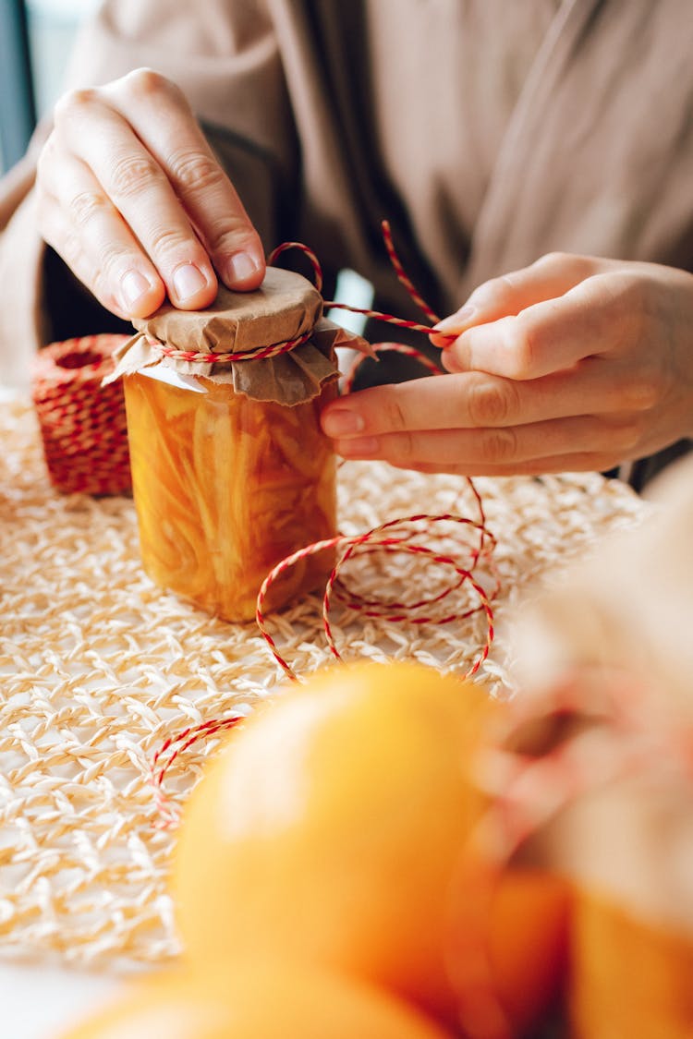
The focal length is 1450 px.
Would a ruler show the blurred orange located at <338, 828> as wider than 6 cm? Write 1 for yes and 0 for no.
1
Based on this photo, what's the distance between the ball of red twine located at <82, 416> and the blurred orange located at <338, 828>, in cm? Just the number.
30.1
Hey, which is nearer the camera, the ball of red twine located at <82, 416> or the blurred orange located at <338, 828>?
blurred orange
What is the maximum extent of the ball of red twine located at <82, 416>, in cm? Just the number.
6.4
